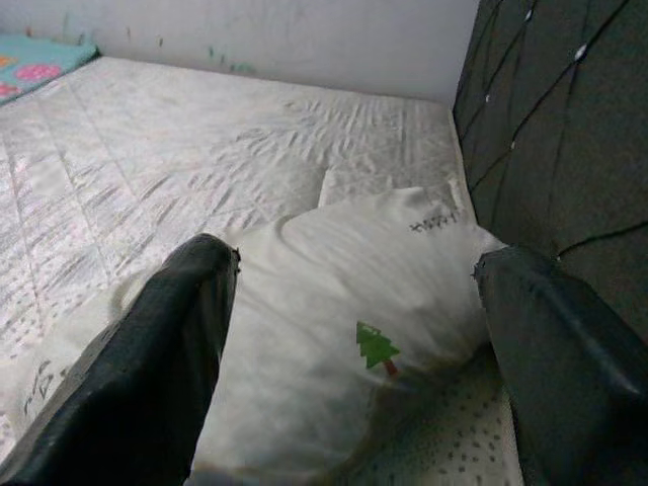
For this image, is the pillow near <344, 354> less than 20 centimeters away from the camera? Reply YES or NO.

NO

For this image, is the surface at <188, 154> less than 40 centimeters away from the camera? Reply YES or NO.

NO

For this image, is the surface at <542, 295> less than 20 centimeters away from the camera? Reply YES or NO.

YES

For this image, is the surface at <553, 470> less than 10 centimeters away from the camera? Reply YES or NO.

YES

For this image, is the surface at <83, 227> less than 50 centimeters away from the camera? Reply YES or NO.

NO

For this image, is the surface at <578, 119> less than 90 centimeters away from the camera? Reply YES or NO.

YES

